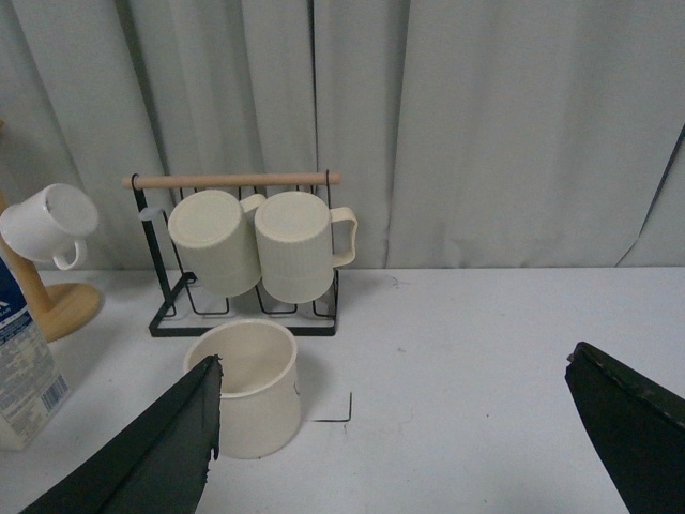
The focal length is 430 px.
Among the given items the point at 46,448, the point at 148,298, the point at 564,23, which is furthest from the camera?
the point at 148,298

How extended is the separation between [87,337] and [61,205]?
0.165 m

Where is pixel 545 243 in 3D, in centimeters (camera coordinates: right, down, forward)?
(28.3, -2.6, 59.4)

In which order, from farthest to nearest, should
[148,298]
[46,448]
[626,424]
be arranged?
[148,298] → [46,448] → [626,424]

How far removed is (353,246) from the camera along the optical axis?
0.478 m

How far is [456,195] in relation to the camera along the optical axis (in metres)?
0.545

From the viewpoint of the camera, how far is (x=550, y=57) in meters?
0.453

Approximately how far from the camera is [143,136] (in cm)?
51.6

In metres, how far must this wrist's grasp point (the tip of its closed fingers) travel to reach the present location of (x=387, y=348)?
0.397

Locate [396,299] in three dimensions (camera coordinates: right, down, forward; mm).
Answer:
(72, 50, 570)

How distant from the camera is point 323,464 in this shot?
0.363 metres

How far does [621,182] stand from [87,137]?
65.9cm

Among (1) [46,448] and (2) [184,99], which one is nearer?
(1) [46,448]

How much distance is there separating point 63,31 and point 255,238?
0.296 meters

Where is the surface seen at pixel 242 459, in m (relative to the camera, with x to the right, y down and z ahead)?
(-0.087, 0.172, 0.368)

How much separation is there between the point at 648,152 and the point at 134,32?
2.006 feet

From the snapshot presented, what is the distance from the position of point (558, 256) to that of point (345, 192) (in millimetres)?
323

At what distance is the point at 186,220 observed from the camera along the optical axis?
425 millimetres

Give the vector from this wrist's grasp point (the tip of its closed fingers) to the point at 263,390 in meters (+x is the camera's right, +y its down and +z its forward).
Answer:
(-0.068, 0.075, 0.225)

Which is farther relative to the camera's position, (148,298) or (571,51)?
(148,298)

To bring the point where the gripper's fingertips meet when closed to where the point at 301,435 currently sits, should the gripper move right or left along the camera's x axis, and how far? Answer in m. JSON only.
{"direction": "left", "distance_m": 0.046}

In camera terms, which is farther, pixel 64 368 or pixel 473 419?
pixel 64 368

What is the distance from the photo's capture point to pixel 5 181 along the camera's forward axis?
553 millimetres

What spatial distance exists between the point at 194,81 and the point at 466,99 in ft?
0.992

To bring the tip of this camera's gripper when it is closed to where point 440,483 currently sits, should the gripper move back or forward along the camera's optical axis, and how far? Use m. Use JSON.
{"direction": "forward", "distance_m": 0.245}

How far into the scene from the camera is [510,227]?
577 millimetres

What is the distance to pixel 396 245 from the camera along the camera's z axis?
0.604 meters
